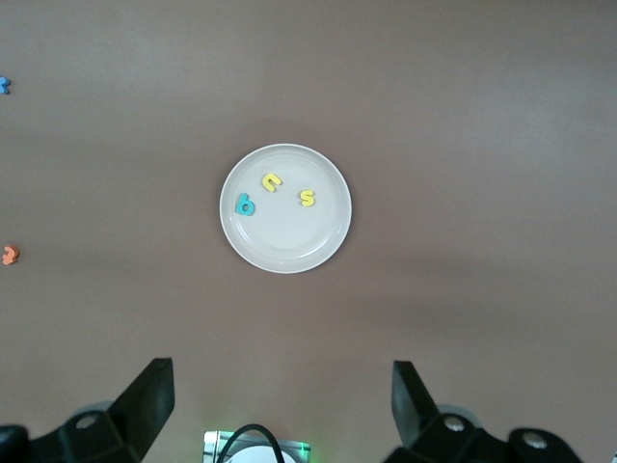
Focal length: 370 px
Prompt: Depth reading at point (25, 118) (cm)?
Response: 55.3

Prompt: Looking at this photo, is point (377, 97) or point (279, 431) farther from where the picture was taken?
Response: point (279, 431)

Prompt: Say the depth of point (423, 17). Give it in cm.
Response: 52.5

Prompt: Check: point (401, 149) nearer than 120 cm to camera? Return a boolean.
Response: True

